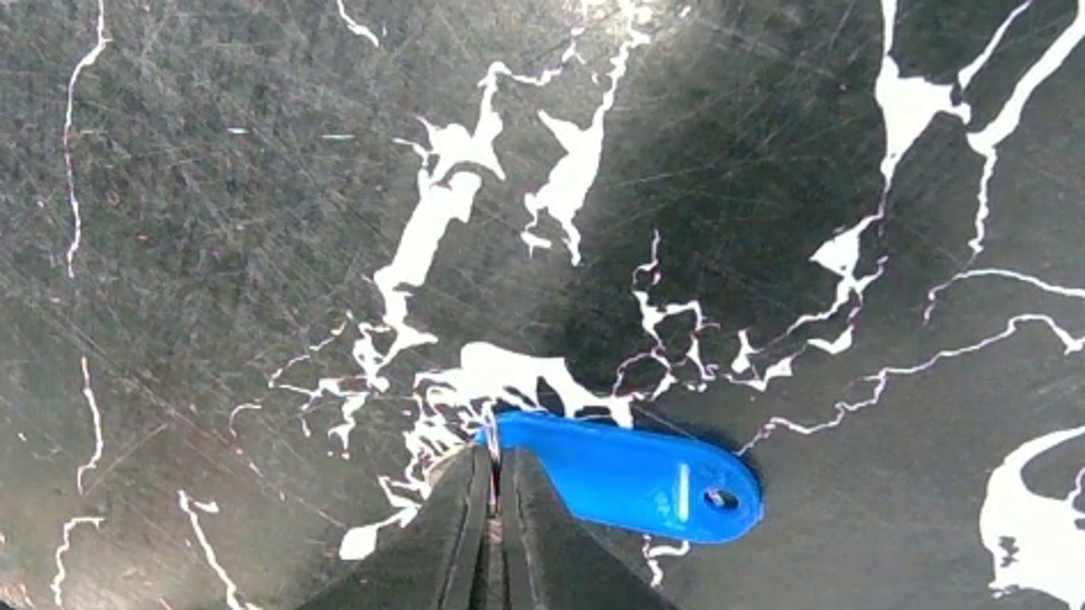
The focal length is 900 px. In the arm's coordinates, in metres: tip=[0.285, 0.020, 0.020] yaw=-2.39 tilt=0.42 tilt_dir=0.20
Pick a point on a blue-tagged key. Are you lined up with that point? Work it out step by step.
Blue-tagged key: pixel (648, 482)
Spot straight below the gripper: (510, 438)
Offset right in the picture ≈ 0.025 m
Offset up in the picture ≈ 0.000 m
Picture right, in the arm's axes = (cos(yaw), sin(yaw)) = (cos(-2.39), sin(-2.39)) = (-0.731, -0.683)
Picture up, in the arm's axes = (-sin(yaw), cos(yaw)) = (0.683, -0.731)
Move = offset right · picture right + offset up · picture up = 0.025 · (-0.731, -0.683) + 0.000 · (0.683, -0.731) = (-0.018, -0.017) m
New position = tip + move = (0.285, 0.020) + (-0.018, -0.017) = (0.267, 0.003) m
Length of the move = √((-0.018)² + (-0.017)²) = 0.025 m
Lined up (within 0.02 m)? 0.025 ≥ 0.02, so no
